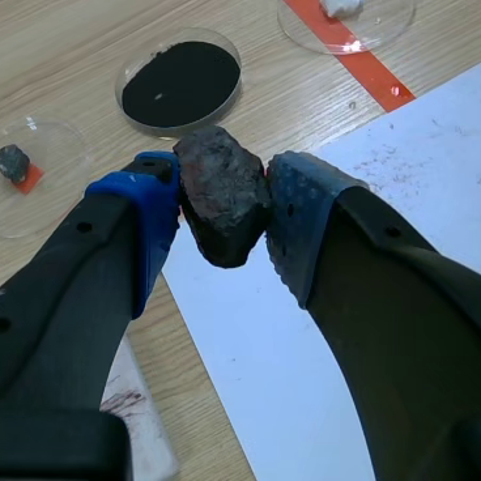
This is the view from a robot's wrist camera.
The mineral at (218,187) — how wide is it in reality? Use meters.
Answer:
0.021
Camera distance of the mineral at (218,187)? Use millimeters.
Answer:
114
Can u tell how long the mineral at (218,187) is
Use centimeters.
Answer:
3.4
